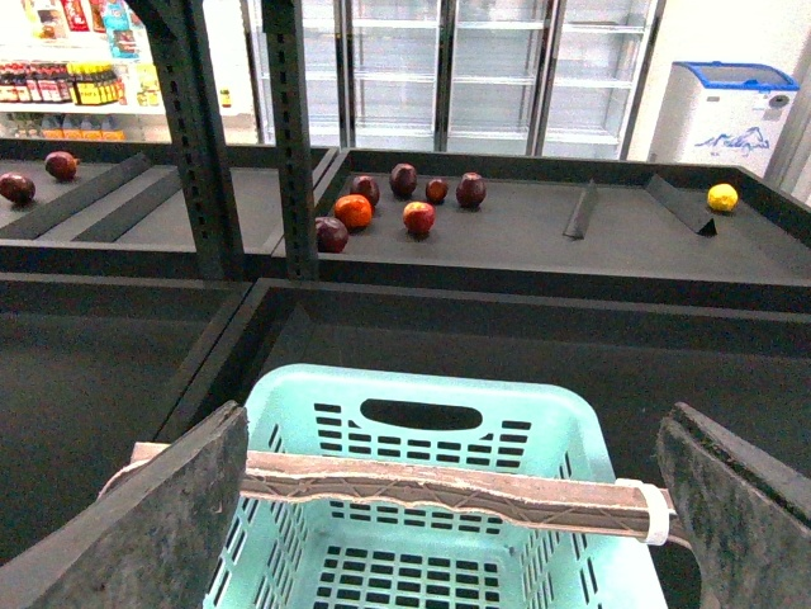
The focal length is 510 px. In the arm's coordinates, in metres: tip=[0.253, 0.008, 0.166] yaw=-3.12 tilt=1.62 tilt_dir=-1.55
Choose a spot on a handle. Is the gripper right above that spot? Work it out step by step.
Handle: pixel (444, 489)
Spot straight below the gripper: below the picture
Error right in the picture ≈ 0.011 m
Error up in the picture ≈ 0.075 m
Picture right, in the arm's axes = (cos(yaw), sin(yaw)) = (cos(-3.12), sin(-3.12)) = (-1.000, -0.022)
Picture up, in the arm's axes = (-sin(yaw), cos(yaw)) = (0.022, -1.000)
Move = error right × picture right + error up × picture up = 0.011 × (-1.000, -0.022) + 0.075 × (0.022, -1.000) = (-0.009, -0.075) m
New position = tip + move = (0.253, 0.008) + (-0.009, -0.075) = (0.244, -0.067) m
Length of the move = √((-0.009)² + (-0.075)²) = 0.076 m
Lined up (within 0.02 m)? 0.076 ≥ 0.02, so no
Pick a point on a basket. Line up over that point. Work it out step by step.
Basket: pixel (558, 406)
Spot straight below the gripper: below the picture
Error right in the picture ≈ 0.127 m
Error up in the picture ≈ 0.258 m
Picture right, in the arm's axes = (cos(yaw), sin(yaw)) = (cos(-3.12), sin(-3.12)) = (-1.000, -0.022)
Picture up, in the arm's axes = (-sin(yaw), cos(yaw)) = (0.022, -1.000)
Move = error right × picture right + error up × picture up = 0.127 × (-1.000, -0.022) + 0.258 × (0.022, -1.000) = (-0.121, -0.261) m
New position = tip + move = (0.253, 0.008) + (-0.121, -0.261) = (0.132, -0.253) m
Length of the move = √((-0.121)² + (-0.261)²) = 0.288 m
Lined up to begin with (within 0.02 m)? 0.288 ≥ 0.02, so no
